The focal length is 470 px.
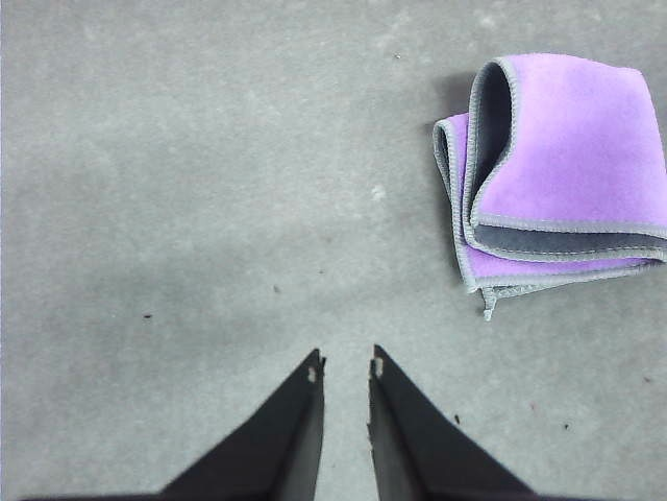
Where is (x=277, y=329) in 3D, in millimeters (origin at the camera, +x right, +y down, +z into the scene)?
(-40, 46, 273)

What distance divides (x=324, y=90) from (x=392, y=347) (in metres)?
0.170

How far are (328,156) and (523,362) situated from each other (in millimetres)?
170

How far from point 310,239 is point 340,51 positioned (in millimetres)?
131

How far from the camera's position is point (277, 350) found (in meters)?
0.270

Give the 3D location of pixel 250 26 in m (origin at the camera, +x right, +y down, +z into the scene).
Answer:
(-0.065, -0.149, 0.319)

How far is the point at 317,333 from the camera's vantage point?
0.273 m

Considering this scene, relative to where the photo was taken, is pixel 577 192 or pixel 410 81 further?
pixel 410 81

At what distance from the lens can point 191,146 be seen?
0.974 feet

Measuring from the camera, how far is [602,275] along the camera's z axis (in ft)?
0.914

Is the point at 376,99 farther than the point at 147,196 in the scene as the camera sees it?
Yes

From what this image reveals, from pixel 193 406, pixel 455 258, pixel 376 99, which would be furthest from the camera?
pixel 376 99

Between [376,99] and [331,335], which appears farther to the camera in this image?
[376,99]

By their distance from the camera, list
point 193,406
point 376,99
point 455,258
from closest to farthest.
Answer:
point 193,406 → point 455,258 → point 376,99

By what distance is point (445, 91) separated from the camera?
314mm

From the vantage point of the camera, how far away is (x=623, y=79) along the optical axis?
0.942 feet

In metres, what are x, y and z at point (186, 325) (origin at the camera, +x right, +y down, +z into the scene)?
(-0.092, 0.043, 0.271)

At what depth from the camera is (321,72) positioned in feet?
1.028

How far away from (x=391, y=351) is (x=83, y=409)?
0.171 m

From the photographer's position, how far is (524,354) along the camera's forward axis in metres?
0.276

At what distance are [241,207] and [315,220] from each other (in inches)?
1.81

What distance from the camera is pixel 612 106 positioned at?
0.962 feet

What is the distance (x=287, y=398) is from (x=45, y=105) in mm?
295
